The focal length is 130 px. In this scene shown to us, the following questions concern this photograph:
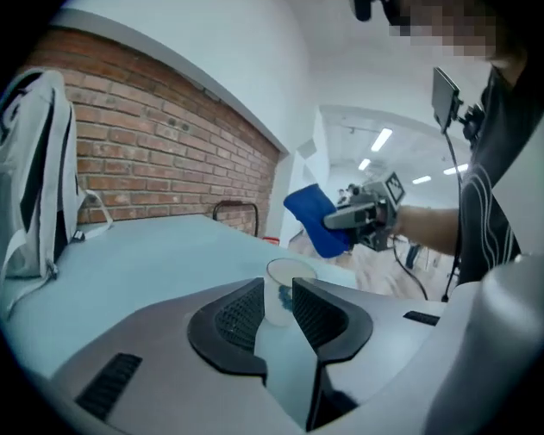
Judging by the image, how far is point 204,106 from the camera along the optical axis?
0.536m

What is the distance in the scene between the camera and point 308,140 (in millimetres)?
1279

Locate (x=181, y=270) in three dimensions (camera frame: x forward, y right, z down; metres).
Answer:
(0.258, -0.210, 0.122)

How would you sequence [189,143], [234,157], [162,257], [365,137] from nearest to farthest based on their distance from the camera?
[162,257] → [189,143] → [234,157] → [365,137]

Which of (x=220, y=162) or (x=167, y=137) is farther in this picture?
(x=220, y=162)

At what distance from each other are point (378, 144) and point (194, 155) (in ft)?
13.716

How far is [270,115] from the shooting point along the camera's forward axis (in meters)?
0.856

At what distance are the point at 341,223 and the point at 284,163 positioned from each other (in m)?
1.382

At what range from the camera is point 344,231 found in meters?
0.219

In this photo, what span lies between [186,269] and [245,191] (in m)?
0.883

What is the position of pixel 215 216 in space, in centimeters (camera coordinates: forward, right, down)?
(78.7, -35.8, -0.5)

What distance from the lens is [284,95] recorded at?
920 millimetres

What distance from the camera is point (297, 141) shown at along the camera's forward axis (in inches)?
51.76

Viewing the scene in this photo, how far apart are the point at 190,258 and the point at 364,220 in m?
0.405

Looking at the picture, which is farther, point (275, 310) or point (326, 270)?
point (326, 270)

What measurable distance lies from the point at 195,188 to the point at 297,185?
1291 mm

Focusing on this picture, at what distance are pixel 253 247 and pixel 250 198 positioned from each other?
77.9 centimetres

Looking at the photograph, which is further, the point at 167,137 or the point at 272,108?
the point at 272,108

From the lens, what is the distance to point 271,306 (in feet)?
0.550

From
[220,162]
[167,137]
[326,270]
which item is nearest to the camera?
[326,270]

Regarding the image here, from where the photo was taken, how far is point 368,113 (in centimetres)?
109.8

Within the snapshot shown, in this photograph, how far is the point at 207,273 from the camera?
277 mm

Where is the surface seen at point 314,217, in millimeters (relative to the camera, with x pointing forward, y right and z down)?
(212, 71, 0)
